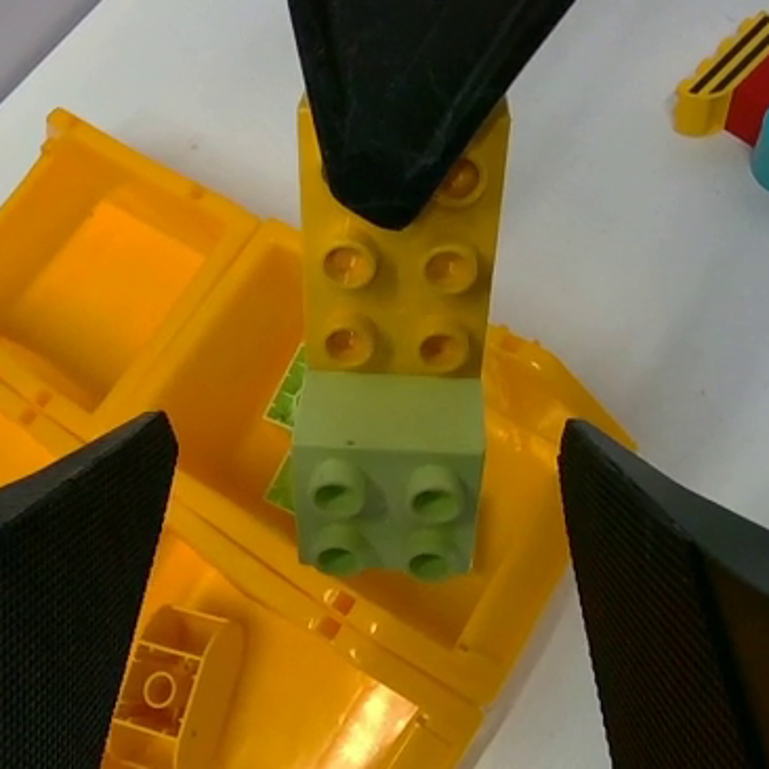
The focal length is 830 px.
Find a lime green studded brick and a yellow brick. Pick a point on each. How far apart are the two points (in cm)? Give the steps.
Lime green studded brick: at (389, 446), depth ≈ 13.0 cm
Yellow brick: at (393, 299), depth ≈ 13.5 cm
Difference in the image plane ≈ 2.3 cm
Depth difference = 13.5 − 13.0 = 0.5 cm
Total distance = √(difference in the image plane² + depth difference²) = √(2.3² + 0.5²) = 2.4 cm
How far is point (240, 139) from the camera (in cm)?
47.9
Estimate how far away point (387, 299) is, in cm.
13.5
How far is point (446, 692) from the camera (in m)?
0.30
